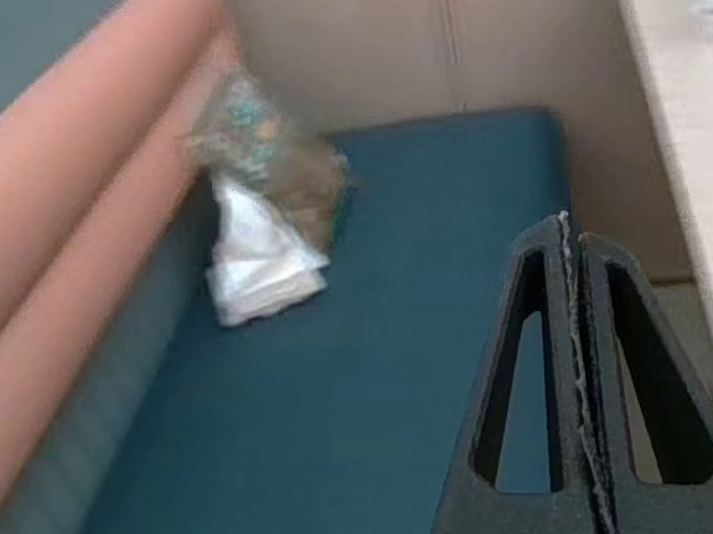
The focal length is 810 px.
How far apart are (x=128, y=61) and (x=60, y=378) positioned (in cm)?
37.5

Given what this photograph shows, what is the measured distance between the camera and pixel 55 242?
785 millimetres

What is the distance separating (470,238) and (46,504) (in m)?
0.585

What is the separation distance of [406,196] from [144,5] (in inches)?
16.70

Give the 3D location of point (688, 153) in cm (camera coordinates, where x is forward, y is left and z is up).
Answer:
(61.7, -26.5, 9.1)

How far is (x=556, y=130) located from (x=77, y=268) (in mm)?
837

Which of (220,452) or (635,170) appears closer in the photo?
(220,452)

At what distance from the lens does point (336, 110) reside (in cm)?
149.4

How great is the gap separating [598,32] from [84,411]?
39.24 inches

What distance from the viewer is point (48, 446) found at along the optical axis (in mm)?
796

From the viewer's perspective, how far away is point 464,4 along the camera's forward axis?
4.421ft

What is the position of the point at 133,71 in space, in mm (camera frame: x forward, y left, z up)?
(948, 239, 215)

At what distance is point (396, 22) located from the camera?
1380mm

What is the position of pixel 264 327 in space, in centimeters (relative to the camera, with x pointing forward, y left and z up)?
(102.6, 10.8, -7.5)

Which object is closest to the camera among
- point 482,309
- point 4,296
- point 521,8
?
point 4,296

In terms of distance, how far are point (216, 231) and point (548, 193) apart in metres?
0.476

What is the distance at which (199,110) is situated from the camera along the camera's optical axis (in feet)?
3.502

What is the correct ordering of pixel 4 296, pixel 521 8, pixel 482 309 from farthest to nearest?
pixel 521 8
pixel 482 309
pixel 4 296

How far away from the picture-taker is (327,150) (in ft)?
3.955

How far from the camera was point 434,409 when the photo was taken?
84.0 cm

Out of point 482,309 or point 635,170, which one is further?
point 635,170

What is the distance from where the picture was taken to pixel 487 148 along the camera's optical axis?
128.2 cm

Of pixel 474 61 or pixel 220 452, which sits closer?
pixel 220 452
